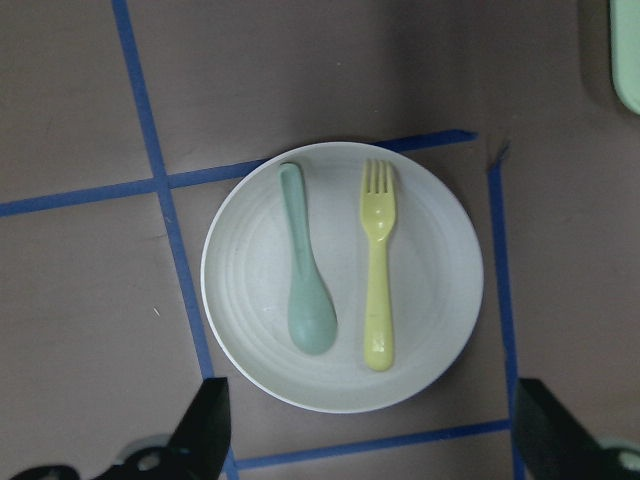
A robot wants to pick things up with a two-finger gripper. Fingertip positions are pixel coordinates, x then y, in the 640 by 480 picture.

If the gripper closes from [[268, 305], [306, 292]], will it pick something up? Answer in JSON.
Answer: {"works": false, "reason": "misses"}

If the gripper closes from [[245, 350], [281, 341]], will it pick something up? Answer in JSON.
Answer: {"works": false, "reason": "misses"}

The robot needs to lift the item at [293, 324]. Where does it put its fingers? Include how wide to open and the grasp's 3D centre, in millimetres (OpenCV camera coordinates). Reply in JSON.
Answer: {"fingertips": [[275, 327], [314, 316]], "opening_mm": 32, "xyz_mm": [-26, 65, 368]}

